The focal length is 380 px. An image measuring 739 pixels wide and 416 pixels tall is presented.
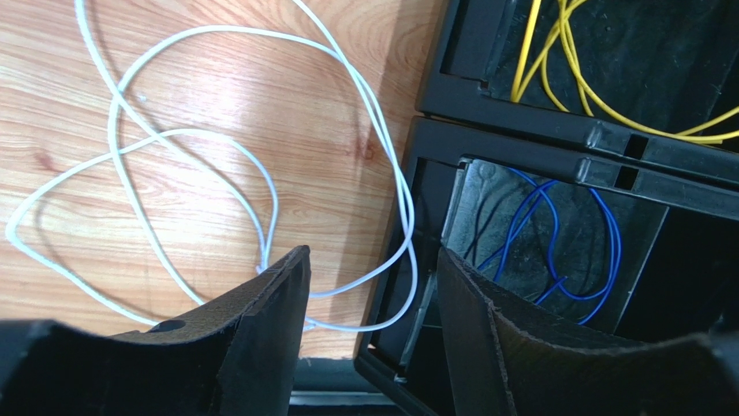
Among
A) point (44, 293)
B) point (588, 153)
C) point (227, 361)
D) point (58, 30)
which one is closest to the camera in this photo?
point (227, 361)

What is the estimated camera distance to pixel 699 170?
0.120m

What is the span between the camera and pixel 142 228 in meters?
0.165

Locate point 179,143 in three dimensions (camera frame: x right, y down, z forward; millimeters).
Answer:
(-83, -29, 158)

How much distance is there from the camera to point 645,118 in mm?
197

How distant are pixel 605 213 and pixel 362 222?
0.137 meters

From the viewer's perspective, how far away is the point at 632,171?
4.51 inches

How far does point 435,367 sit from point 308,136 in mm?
123

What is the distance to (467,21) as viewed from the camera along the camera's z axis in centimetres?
13.6

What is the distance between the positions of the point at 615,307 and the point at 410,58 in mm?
191

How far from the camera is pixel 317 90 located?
164 mm

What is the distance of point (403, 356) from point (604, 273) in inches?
5.51

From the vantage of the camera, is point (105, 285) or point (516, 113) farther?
point (105, 285)

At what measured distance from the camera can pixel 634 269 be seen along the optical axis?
22.1 centimetres

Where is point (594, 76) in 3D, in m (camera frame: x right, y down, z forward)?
(0.110, -0.067, 0.185)

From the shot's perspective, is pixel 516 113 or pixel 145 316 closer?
pixel 516 113

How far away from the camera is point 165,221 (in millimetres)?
166
